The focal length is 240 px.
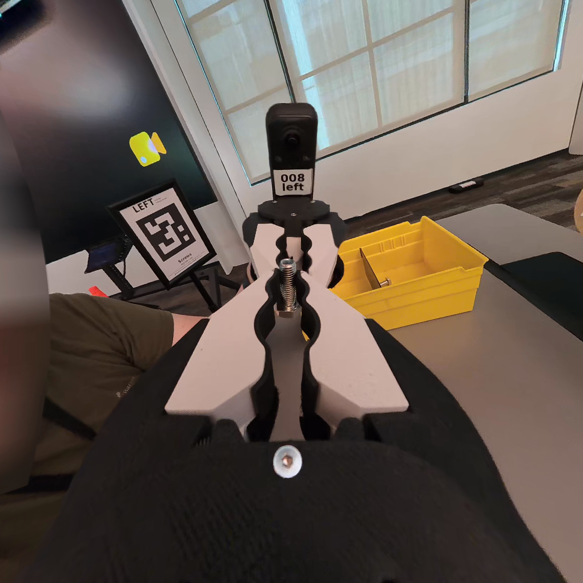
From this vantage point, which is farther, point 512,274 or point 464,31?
point 464,31

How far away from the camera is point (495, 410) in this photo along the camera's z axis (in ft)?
0.941

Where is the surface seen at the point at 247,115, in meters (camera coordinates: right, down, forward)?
(-0.437, -1.766, 2.455)

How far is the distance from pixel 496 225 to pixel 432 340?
1.312 feet

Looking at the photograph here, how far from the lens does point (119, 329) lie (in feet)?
1.244

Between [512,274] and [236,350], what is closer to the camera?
[236,350]

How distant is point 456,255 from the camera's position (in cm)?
41.9

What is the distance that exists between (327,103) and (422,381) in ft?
9.778

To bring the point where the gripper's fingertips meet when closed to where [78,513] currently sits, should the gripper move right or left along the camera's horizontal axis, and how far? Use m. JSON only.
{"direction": "left", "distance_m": 0.039}

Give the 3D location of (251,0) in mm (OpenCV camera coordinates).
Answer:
(-332, -2419, 2033)

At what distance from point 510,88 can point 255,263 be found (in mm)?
3378

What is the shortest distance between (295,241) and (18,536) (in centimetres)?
40.6

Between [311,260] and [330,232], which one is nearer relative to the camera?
[311,260]

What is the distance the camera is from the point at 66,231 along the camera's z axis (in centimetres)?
152.2

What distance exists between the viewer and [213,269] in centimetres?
176.0

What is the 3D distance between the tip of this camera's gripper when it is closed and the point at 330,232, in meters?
0.077

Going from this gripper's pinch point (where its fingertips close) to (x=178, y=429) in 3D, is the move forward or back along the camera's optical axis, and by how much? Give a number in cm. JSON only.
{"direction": "back", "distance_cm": 9.3}

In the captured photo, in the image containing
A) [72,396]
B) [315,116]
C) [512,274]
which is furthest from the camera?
[512,274]

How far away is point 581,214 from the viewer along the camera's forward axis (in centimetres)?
29.0

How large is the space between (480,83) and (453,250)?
9.736 feet

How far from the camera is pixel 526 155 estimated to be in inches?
97.18

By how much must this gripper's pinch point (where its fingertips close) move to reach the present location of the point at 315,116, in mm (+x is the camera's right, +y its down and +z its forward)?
(21, -129, 48)

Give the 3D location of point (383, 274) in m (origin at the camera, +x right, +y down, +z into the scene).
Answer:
(0.215, -0.040, 0.575)

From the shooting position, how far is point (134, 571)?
0.123 ft

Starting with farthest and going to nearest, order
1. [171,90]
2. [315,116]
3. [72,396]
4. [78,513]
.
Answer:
[171,90], [72,396], [315,116], [78,513]

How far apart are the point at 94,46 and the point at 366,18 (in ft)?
7.139

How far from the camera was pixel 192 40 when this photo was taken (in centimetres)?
217.7
